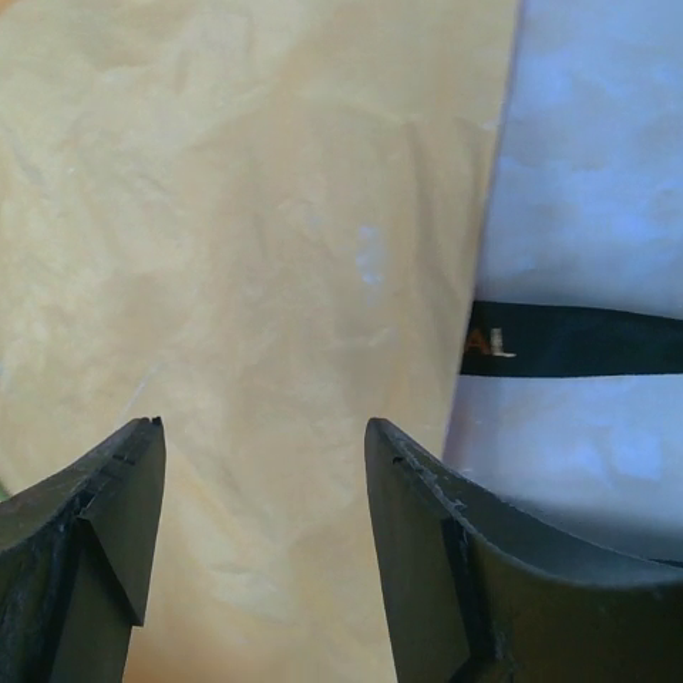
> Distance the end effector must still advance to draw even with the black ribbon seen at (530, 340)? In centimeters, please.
That'd be 4.4 cm.
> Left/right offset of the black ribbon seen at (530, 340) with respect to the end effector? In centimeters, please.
Probably 8.3 cm right.
